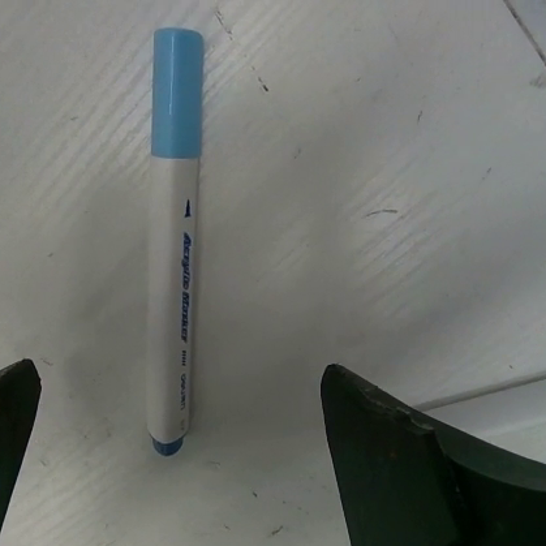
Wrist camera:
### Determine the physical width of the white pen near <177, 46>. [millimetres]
13

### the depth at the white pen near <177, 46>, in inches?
5.0

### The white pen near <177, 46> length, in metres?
0.123

